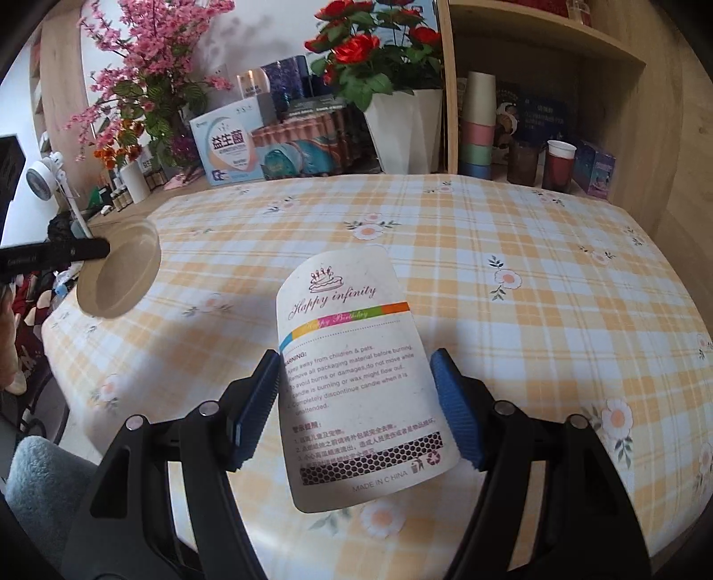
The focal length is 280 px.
Of point (172,485) and point (210,224), which is a longer way from the camera? Reply in plain English.
=> Comparing point (172,485) with point (210,224), the object at greater depth is point (210,224).
which is deeper point (210,130) or point (424,316)
Reply in plain English.
=> Of point (210,130) and point (424,316), the one farther from the camera is point (210,130).
How far off is point (406,482) from whoever took this picture, in m? Round it. Reply in plain English.
=> From where the picture was taken, point (406,482) is about 0.08 m away.
